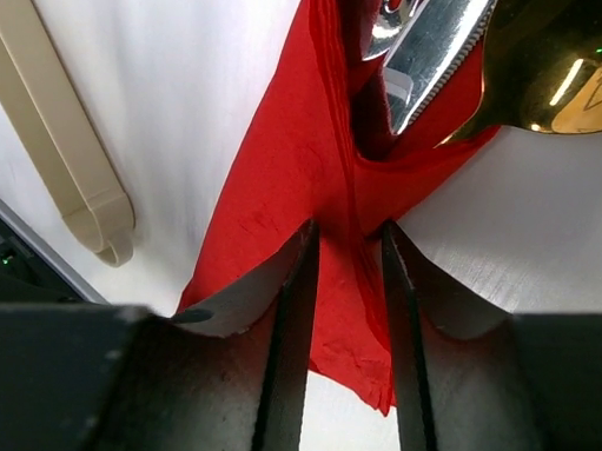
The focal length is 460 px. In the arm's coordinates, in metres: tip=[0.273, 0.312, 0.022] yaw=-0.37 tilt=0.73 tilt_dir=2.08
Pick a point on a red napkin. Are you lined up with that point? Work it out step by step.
Red napkin: pixel (298, 170)
Spot straight below the gripper: (347, 231)
Gap right in the image ≈ -0.014 m
Gap up in the image ≈ 0.020 m
Image right, in the arm's axes = (cos(yaw), sin(yaw)) = (cos(-0.37), sin(-0.37)) = (0.932, -0.362)
Image up, in the arm's axes = (-sin(yaw), cos(yaw)) = (0.362, 0.932)
Move = gap right × image right + gap up × image up = -0.014 × (0.932, -0.362) + 0.020 × (0.362, 0.932) = (-0.006, 0.024) m
Target = tip + move = (0.273, 0.312) + (-0.006, 0.024) = (0.267, 0.336) m
Distance to move = √((-0.006)² + 0.024²) = 0.025 m
Lined up (within 0.02 m)? 0.025 ≥ 0.02, so no
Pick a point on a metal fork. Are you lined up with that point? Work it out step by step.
Metal fork: pixel (384, 18)
Spot straight below the gripper: (347, 231)
Gap right in the image ≈ 0.014 m
Gap up in the image ≈ 0.067 m
Image right, in the arm's axes = (cos(yaw), sin(yaw)) = (cos(-0.37), sin(-0.37)) = (0.932, -0.362)
Image up, in the arm's axes = (-sin(yaw), cos(yaw)) = (0.362, 0.932)
Move = gap right × image right + gap up × image up = 0.014 × (0.932, -0.362) + 0.067 × (0.362, 0.932) = (0.037, 0.057) m
Target = tip + move = (0.273, 0.312) + (0.037, 0.057) = (0.310, 0.369) m
Distance to move = √(0.037² + 0.057²) = 0.068 m
Lined up (within 0.02 m)? 0.068 ≥ 0.02, so no
